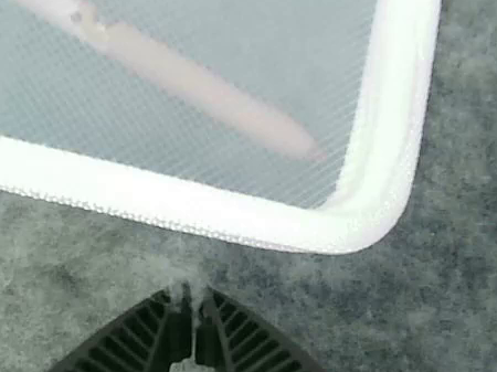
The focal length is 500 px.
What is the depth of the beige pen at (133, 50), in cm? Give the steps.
True size ~ 1.1 cm
Edge pixels: (124, 67), (144, 33)
Size in the image = sqrt((144 - 124)**2 + (67 - 33)**2) = 39 px
Distance = focal length * true size / size in the image = 500 * 1.1 / 39 = 14.1 cm
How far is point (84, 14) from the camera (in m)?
0.147
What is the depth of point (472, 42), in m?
0.144
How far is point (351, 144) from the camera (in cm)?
14.2
